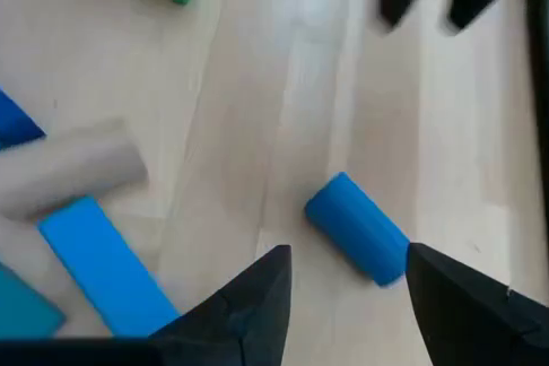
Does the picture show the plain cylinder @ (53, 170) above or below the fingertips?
above
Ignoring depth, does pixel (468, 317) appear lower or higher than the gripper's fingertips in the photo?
lower
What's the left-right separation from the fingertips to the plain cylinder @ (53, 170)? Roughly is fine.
left: 5 in
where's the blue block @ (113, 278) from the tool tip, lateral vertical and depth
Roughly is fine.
left: 4 in / down: 1 in / forward: 2 in
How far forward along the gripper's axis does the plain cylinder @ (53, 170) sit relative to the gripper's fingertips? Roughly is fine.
approximately 2 in
